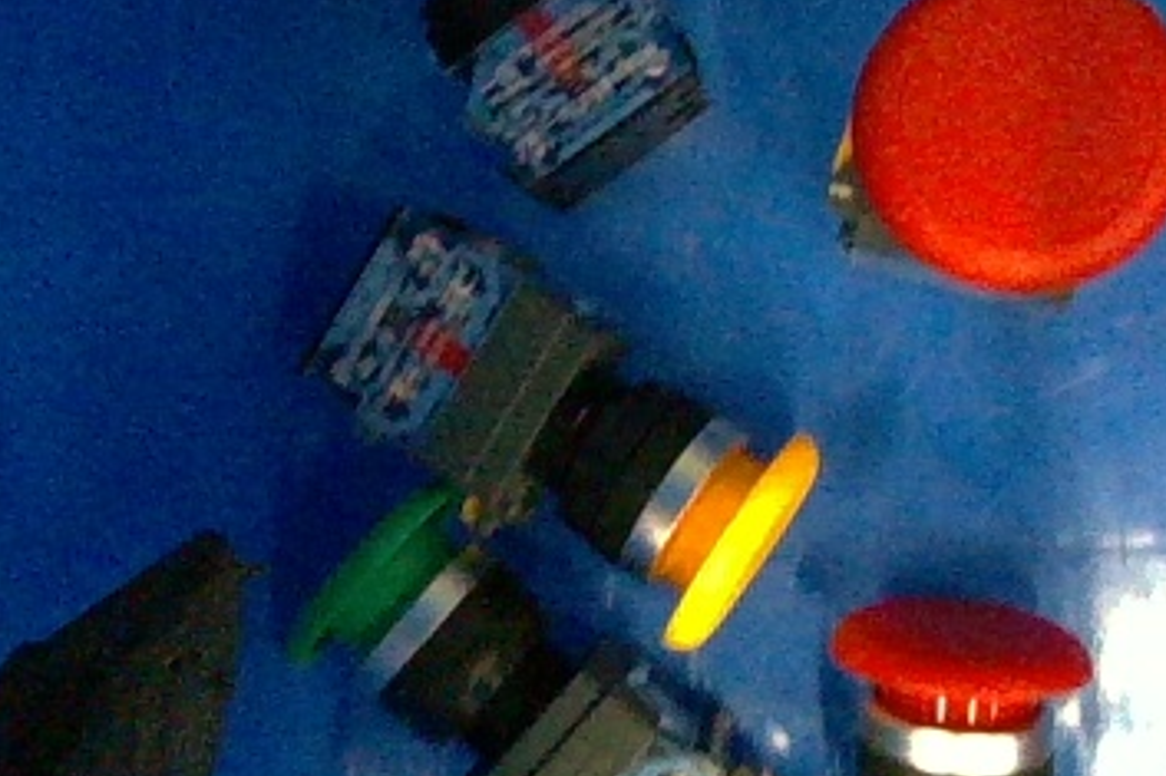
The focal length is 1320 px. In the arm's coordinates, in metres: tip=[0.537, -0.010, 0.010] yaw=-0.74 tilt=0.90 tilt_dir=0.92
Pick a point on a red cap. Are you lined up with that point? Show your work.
Red cap: pixel (1022, 130)
Going straight down, the gripper lands at: (783, 708)
Offset right in the image ≈ 0.027 m
Offset up in the image ≈ 0.053 m
Image right, in the arm's axes = (cos(yaw), sin(yaw)) = (cos(-0.74), sin(-0.74)) = (0.738, -0.674)
Image up, in the arm's axes = (-sin(yaw), cos(yaw)) = (0.674, 0.738)
Move = offset right × image right + offset up × image up = 0.027 × (0.738, -0.674) + 0.053 × (0.674, 0.738) = (0.056, 0.021) m
Goal = tip + move = (0.537, -0.010) + (0.056, 0.021) = (0.593, 0.011) m
Length of the move = √(0.056² + 0.021²) = 0.060 m
Lined up (within 0.02 m)? 0.060 ≥ 0.02, so no
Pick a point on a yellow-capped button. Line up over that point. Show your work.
Yellow-capped button: pixel (741, 539)
Going straight down, the gripper lands at: (783, 708)
Offset right in the image ≈ -0.005 m
Offset up in the image ≈ 0.021 m
Image right, in the arm's axes = (cos(yaw), sin(yaw)) = (cos(-0.74), sin(-0.74)) = (0.738, -0.674)
Image up, in the arm's axes = (-sin(yaw), cos(yaw)) = (0.674, 0.738)
Move = offset right × image right + offset up × image up = -0.005 × (0.738, -0.674) + 0.021 × (0.674, 0.738) = (0.010, 0.019) m
Goal = tip + move = (0.537, -0.010) + (0.010, 0.019) = (0.547, 0.009) m
Length of the move = √(0.010² + 0.019²) = 0.021 m
Lined up already (within 0.02 m)? 0.021 ≥ 0.02, so no
